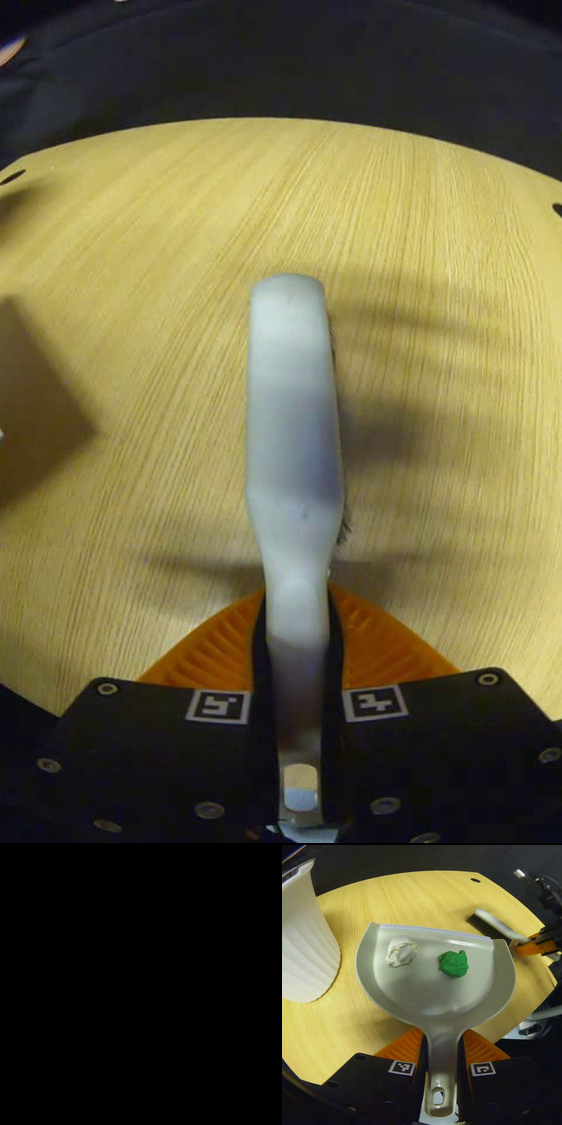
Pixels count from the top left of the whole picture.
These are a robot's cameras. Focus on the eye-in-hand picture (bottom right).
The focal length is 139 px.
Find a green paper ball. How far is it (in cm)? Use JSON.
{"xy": [453, 963], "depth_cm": 17.1}
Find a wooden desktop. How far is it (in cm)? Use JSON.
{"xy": [406, 894], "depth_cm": 35.7}
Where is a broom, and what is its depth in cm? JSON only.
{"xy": [495, 925], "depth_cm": 28.0}
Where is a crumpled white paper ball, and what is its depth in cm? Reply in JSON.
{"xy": [400, 951], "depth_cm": 16.5}
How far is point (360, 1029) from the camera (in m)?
0.175
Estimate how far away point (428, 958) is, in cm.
18.4
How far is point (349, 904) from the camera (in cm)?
30.4
